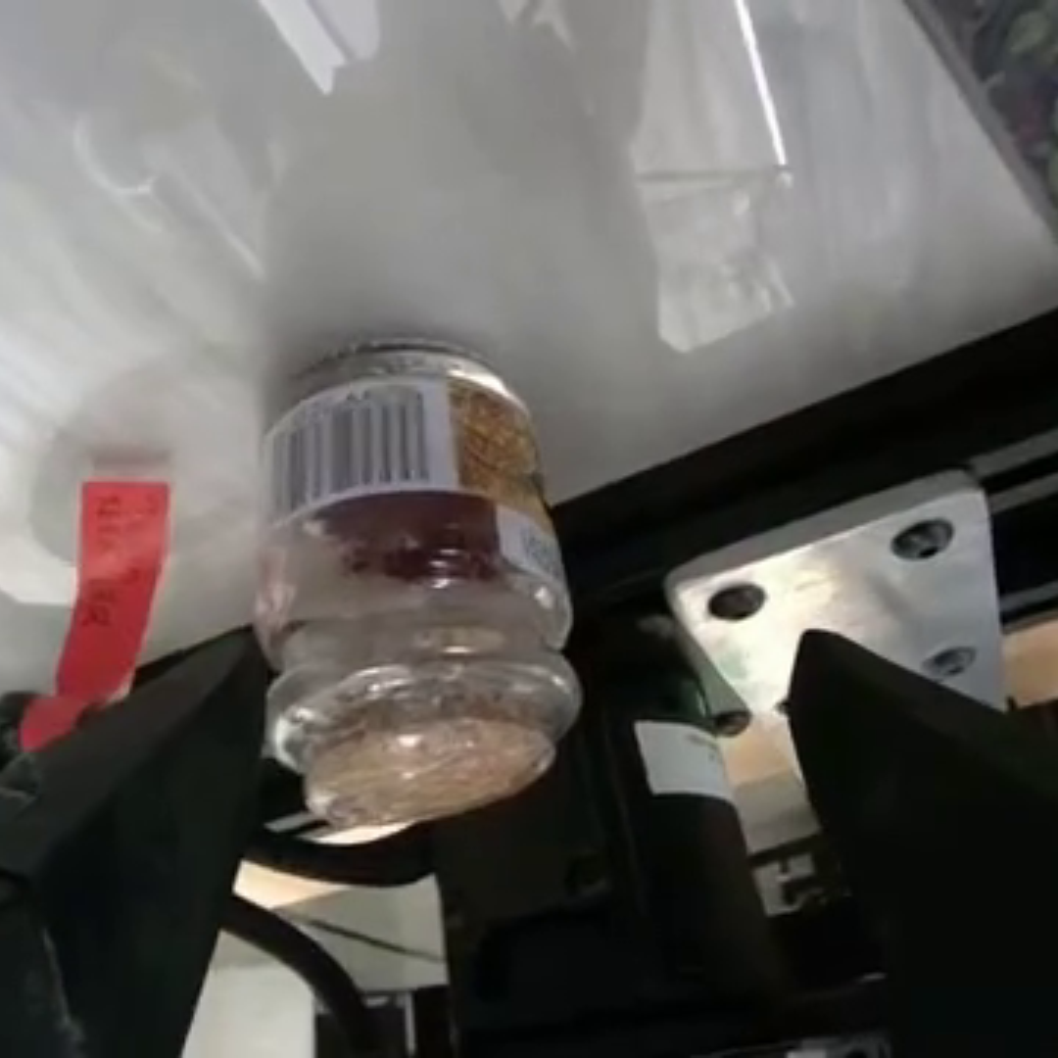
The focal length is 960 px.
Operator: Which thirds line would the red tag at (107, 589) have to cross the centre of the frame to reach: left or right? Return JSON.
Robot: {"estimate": "right"}
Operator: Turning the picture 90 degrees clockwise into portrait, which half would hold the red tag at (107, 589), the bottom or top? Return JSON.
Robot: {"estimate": "top"}
